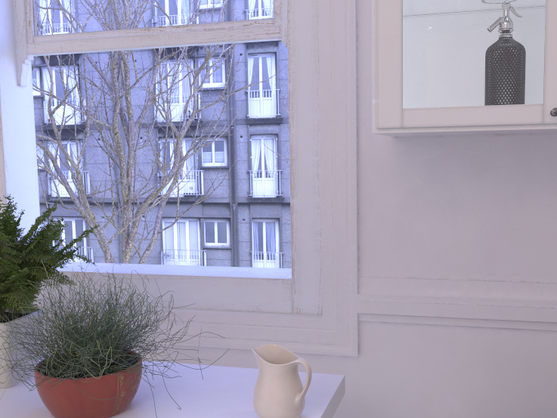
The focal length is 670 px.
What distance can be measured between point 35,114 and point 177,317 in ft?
14.8

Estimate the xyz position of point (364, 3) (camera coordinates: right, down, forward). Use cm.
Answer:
(24, -58, 191)

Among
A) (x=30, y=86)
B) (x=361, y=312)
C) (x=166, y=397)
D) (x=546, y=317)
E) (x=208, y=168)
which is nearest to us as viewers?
(x=166, y=397)

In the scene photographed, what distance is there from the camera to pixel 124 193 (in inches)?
161

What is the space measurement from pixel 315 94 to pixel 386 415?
0.98 metres

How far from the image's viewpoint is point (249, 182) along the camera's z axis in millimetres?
5577

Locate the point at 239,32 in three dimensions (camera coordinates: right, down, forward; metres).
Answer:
(-0.12, -0.56, 2.15)

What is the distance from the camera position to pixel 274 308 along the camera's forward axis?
2.10 meters

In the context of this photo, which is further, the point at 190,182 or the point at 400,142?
the point at 190,182

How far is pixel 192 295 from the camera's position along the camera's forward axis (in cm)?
217

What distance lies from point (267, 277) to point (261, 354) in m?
0.63

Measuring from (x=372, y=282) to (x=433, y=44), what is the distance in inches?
29.7

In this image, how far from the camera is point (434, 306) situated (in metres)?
1.90

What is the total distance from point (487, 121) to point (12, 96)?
167 centimetres

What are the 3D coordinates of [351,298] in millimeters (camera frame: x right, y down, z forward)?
(216, 267, 1980)

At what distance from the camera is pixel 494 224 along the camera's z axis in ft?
6.09

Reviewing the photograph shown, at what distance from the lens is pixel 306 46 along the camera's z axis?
2002mm

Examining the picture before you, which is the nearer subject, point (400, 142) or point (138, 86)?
point (400, 142)

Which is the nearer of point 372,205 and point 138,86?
point 372,205

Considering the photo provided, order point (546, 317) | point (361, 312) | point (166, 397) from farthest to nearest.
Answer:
1. point (361, 312)
2. point (546, 317)
3. point (166, 397)

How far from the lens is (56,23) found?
235 centimetres

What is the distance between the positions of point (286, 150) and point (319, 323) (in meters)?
3.54

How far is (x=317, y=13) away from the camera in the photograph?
1.98 metres
